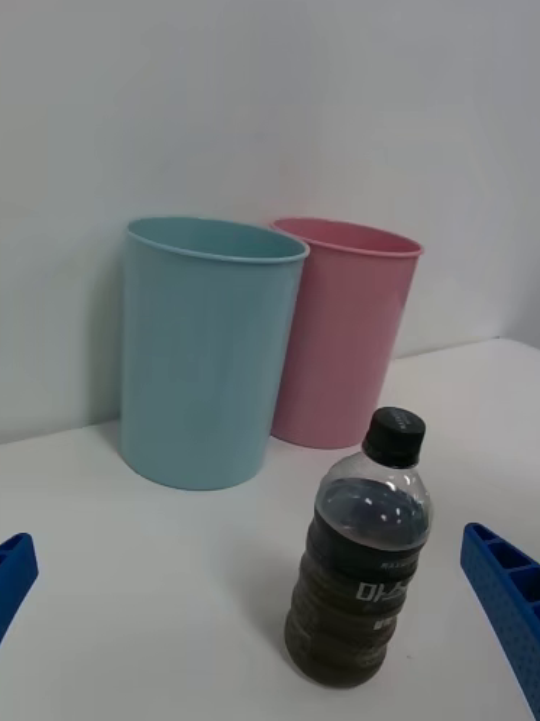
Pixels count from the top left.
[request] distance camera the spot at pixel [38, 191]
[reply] About 48.1 cm
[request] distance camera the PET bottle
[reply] About 31.4 cm
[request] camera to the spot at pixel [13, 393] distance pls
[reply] About 53.8 cm
